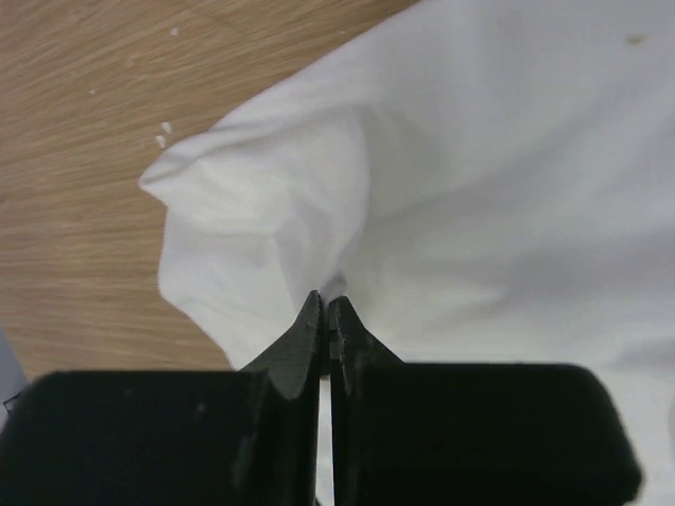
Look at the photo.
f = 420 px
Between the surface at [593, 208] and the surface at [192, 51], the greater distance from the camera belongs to the surface at [192, 51].
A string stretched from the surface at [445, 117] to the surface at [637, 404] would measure 14.7 cm.
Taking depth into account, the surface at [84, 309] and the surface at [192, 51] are 25.2 cm apart.
